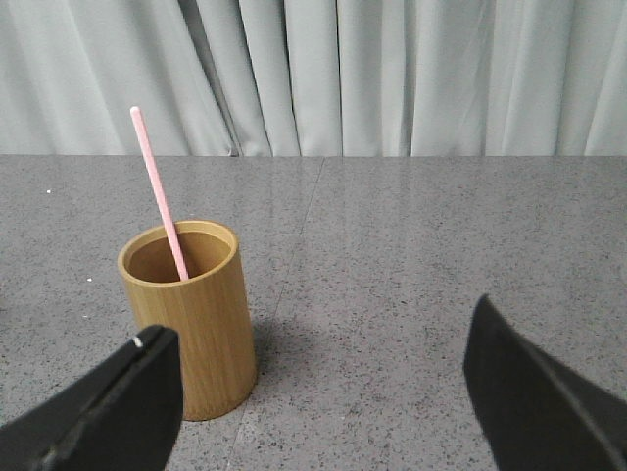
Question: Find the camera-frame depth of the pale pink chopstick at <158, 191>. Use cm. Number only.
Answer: 35.7

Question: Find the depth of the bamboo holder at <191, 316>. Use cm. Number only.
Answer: 31.7

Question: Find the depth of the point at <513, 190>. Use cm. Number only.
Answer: 65.5

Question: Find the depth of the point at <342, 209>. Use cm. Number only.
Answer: 64.1

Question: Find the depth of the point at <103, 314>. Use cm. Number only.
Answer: 48.3

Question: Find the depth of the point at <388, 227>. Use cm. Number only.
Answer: 59.5

